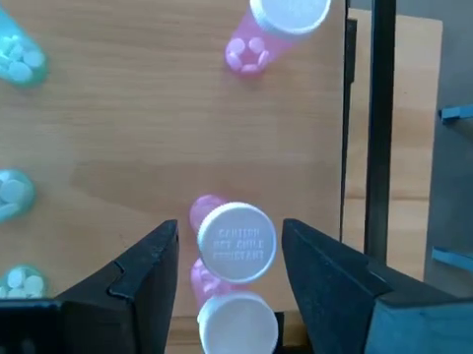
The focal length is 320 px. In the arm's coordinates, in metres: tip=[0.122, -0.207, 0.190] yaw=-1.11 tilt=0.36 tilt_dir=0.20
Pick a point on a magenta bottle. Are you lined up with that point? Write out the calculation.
Magenta bottle: at (279, 23)
Going straight down, the gripper lands at: (236, 231)
Gap right in the image ≈ 0.013 m
Gap up in the image ≈ 0.069 m
Image right, in the arm's axes = (cos(yaw), sin(yaw)) = (cos(-1.11), sin(-1.11)) = (0.445, -0.896)
Image up, in the arm's axes = (-sin(yaw), cos(yaw)) = (0.896, 0.445)
Move = gap right · image right + gap up · image up = 0.013 · (0.445, -0.896) + 0.069 · (0.896, 0.445) = (0.068, 0.019) m
Goal = tip + move = (0.122, -0.207) + (0.068, 0.019) = (0.190, -0.188) m
Length of the move = √(0.068² + 0.019²) = 0.071 m
Lined up (within 0.02 m)? 0.071 ≥ 0.02, so no
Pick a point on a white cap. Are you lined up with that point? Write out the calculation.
White cap: at (236, 241)
Going straight down, the gripper lands at: (236, 231)
Gap right in the image ≈ 0.000 m
Gap up in the image ≈ -0.002 m
Image right, in the arm's axes = (cos(yaw), sin(yaw)) = (cos(-1.11), sin(-1.11)) = (0.445, -0.896)
Image up, in the arm's axes = (-sin(yaw), cos(yaw)) = (0.896, 0.445)
Move = gap right · image right + gap up · image up = 0.000 · (0.445, -0.896) + (-0.002) · (0.896, 0.445) = (-0.002, -0.001) m
Goal = tip + move = (0.122, -0.207) + (-0.002, -0.001) = (0.120, -0.208) m
Length of the move = √((-0.002)² + (-0.001)²) = 0.002 m
Lined up (within 0.02 m)? 0.002 < 0.02, so yes
